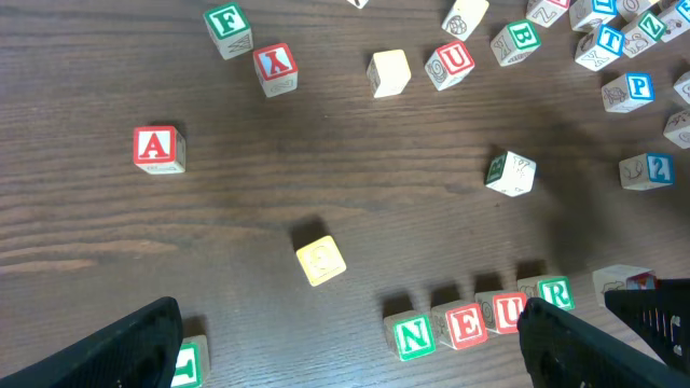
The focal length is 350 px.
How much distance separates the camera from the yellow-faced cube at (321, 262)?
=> 269 mm
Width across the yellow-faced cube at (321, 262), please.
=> 30 mm
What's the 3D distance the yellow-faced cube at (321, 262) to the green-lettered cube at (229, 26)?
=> 212 mm
